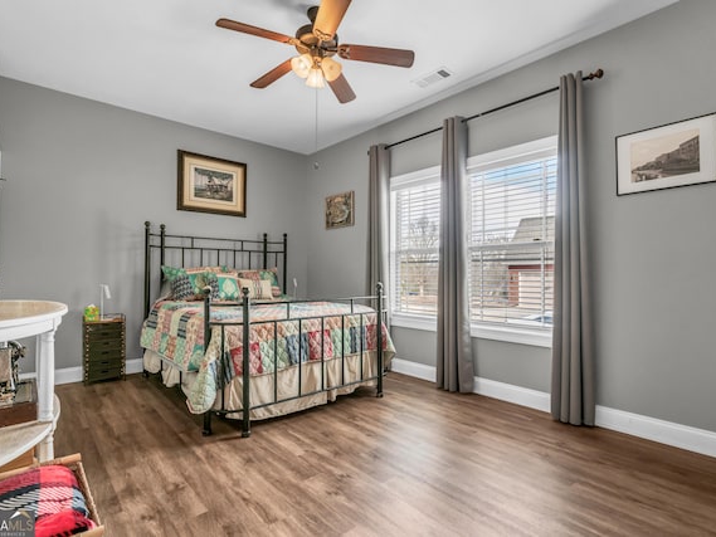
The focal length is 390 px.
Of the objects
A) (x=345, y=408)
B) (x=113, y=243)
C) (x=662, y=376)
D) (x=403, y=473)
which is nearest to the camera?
(x=403, y=473)

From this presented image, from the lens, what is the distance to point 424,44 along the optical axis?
289 centimetres

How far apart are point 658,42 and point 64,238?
4.92 metres

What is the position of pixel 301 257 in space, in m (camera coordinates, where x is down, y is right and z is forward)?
(-0.16, -0.79, 5.46)

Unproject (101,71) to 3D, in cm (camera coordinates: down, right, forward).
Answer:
(-165, -214, 327)

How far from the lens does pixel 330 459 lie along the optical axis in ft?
7.22

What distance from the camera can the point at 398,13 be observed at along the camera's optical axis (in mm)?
2541

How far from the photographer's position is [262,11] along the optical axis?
2.53 m

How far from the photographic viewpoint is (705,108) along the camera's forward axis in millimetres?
2287

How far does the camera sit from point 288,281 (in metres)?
5.31

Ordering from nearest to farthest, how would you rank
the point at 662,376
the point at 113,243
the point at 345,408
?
the point at 662,376, the point at 345,408, the point at 113,243

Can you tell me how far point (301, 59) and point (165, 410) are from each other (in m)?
2.67

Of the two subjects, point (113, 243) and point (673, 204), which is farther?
point (113, 243)

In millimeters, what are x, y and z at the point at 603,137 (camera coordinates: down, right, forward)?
(-898, 1682, 2697)

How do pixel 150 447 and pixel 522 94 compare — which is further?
pixel 522 94

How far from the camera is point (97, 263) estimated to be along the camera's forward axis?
12.7ft

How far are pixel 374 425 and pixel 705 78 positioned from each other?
2934 mm

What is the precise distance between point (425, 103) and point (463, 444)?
10.0 feet

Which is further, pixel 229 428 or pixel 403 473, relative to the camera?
pixel 229 428

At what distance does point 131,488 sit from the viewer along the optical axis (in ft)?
6.21

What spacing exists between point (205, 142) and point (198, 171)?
0.37 m

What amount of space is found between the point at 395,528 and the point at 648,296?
2112mm

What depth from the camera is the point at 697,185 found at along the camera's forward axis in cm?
231
